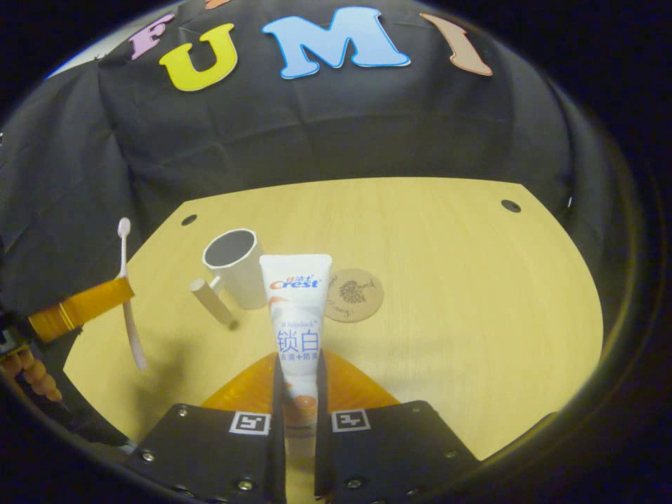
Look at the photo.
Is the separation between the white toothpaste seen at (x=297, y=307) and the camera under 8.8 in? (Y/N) Y.
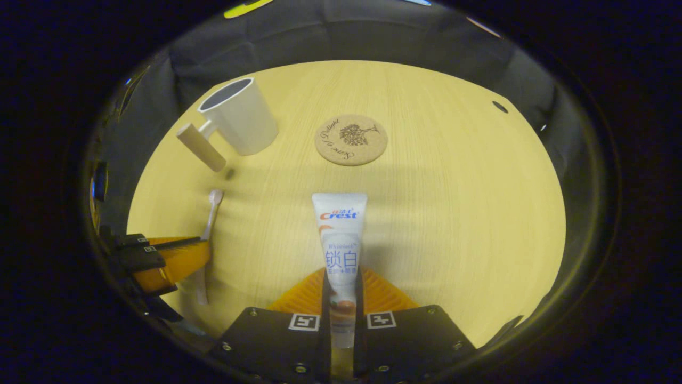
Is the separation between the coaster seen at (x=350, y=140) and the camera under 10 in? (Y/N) Y.
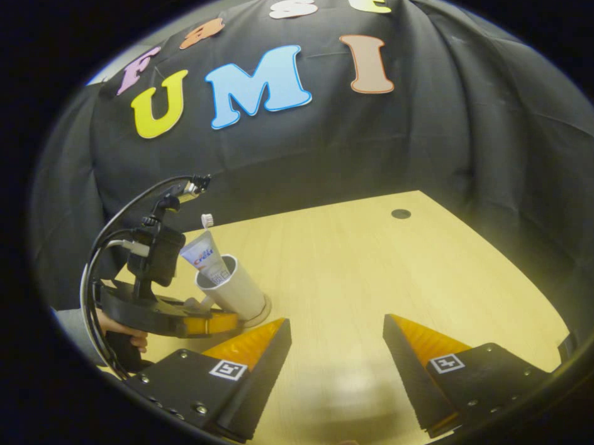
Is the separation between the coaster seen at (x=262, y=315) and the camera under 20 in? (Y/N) Y.
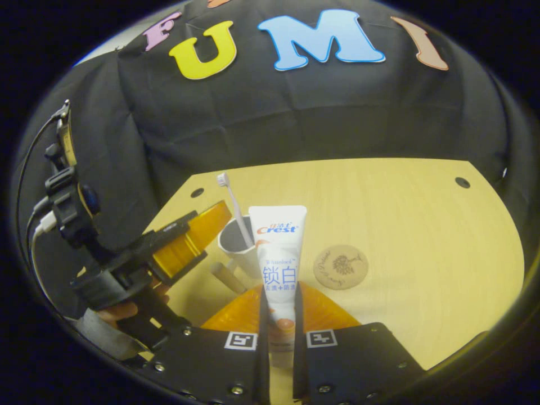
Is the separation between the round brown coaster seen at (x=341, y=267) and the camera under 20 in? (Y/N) Y.
